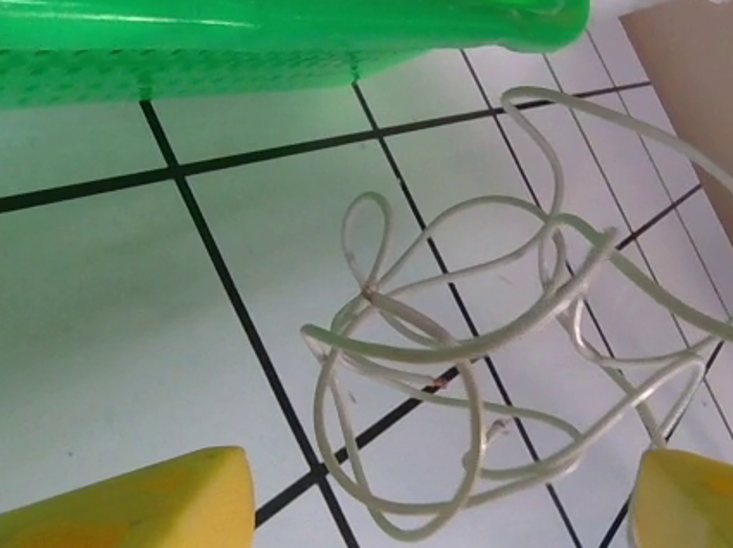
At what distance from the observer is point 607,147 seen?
1.479 feet

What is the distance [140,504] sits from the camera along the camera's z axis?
0.256 feet

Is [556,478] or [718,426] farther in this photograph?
[718,426]

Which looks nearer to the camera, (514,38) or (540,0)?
(514,38)

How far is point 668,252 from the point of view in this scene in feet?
1.507

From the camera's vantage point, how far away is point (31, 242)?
176 millimetres

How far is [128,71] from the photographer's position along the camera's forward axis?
17.6 cm

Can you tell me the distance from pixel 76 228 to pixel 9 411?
0.160 ft

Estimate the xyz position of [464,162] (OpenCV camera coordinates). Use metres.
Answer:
(0.047, -0.053, 0.321)

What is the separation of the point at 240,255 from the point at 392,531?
9.8cm

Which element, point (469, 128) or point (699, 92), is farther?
point (699, 92)

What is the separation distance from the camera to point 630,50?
56.2 centimetres

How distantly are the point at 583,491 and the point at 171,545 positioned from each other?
0.259 meters

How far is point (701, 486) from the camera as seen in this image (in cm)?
7.6

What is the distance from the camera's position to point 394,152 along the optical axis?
28.7cm

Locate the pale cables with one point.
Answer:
[469, 369]

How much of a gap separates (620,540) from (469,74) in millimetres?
238

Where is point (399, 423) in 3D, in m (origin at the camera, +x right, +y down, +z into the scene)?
(0.012, 0.051, 0.236)
